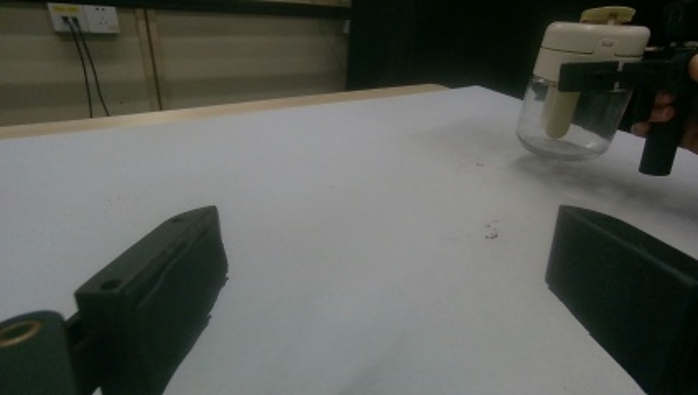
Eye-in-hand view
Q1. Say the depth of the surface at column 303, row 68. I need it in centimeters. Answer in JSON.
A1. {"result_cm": 170.8}

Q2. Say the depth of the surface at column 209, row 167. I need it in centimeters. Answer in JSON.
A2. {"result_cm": 30.6}

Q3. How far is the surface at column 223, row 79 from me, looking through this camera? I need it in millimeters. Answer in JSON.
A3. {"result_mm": 1502}

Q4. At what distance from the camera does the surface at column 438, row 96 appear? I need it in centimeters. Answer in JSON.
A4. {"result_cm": 58.8}

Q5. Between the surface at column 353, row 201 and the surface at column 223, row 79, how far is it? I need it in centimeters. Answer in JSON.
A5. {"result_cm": 141.9}

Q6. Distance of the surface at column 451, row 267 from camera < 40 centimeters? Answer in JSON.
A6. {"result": true}

